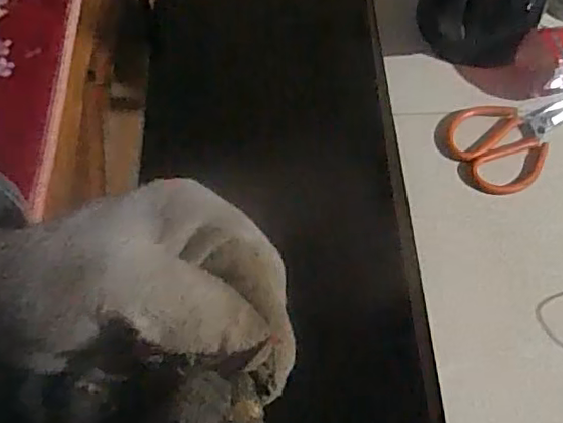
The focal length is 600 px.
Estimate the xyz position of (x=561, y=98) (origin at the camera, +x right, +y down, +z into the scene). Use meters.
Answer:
(0.319, -0.129, 0.639)

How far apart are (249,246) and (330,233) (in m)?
0.674

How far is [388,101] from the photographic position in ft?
2.175

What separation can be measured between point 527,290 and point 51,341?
45.4cm

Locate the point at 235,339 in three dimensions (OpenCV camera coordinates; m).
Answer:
(-0.015, 0.045, 0.218)

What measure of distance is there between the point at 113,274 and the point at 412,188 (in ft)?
1.466

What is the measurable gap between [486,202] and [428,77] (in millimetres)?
168

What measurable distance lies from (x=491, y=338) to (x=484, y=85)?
29.4 cm

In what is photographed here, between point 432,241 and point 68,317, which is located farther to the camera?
point 432,241

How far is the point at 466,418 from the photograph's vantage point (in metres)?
0.507

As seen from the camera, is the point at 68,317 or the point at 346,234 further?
the point at 346,234

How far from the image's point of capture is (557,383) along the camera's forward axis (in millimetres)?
514

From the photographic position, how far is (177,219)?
0.242m

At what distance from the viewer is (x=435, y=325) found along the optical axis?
0.548m

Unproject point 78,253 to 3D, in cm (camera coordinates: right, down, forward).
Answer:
(-7.1, 1.5, 22.6)

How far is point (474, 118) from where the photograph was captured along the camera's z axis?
63.7 centimetres

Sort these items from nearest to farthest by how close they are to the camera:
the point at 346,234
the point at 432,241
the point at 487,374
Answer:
the point at 487,374 → the point at 432,241 → the point at 346,234

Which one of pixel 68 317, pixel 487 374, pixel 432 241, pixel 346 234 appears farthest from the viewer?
pixel 346 234

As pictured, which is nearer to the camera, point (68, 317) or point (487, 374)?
point (68, 317)

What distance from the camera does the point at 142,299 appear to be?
217mm

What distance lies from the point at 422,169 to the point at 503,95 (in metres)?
0.141

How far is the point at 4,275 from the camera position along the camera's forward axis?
23.5 centimetres

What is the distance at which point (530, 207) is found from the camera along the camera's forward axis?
0.591 meters
